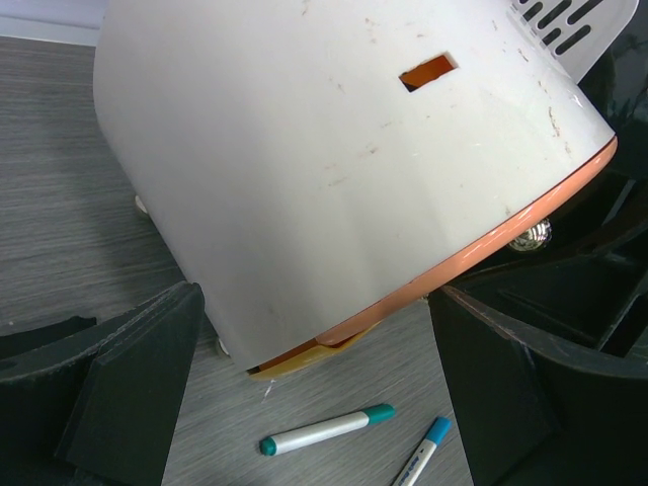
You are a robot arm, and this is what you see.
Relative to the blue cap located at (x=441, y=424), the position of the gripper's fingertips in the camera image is higher.
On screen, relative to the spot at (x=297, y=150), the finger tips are lower.
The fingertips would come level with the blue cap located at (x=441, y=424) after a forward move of 2.5cm.
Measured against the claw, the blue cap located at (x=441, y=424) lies right.
